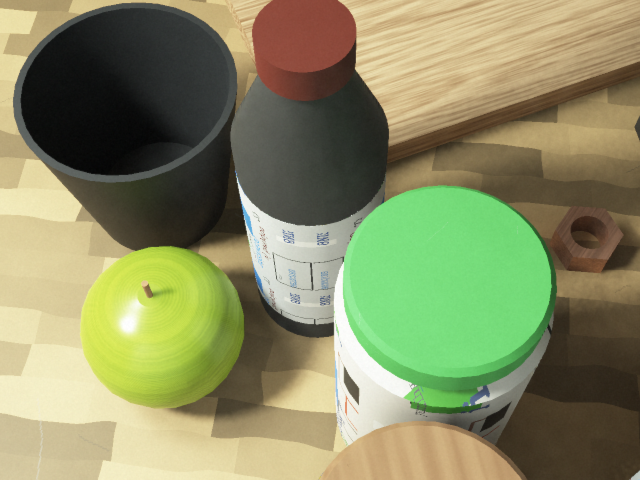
**Question:** The cup @ (x=134, y=119) — depth, in m? Number only.
**Answer:** 0.425

**Question:** Is the bottle @ (x=306, y=158) farther from the camera than the nut @ (x=591, y=225), or is it the other way around?
**Answer:** nut

**Question:** Farther one, the jar @ (x=440, y=313) or point (x=327, y=357)?
**Answer:** point (x=327, y=357)

**Question:** What's the distance to point (x=504, y=35) from the camera position, in m? Number only.
**Answer:** 0.454

**Question:** I want to know how far point (x=47, y=41) is from the camera. Measure in m. Number only.
**Answer:** 0.370

**Question:** Estimate depth: point (x=87, y=168). Measure in m. Number only.
**Answer:** 0.414

